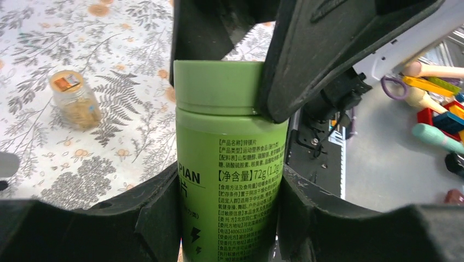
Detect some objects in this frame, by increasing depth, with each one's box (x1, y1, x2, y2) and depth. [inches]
clear plastic jar: [49, 70, 102, 130]; 12.9 in
blue toy block: [432, 112, 464, 134]; 23.2 in
red toy block: [417, 102, 464, 141]; 24.5 in
beige plastic toy: [405, 87, 448, 114]; 24.6 in
yellow plastic toy: [403, 76, 454, 97]; 25.7 in
beige plastic toy: [402, 61, 464, 78]; 27.2 in

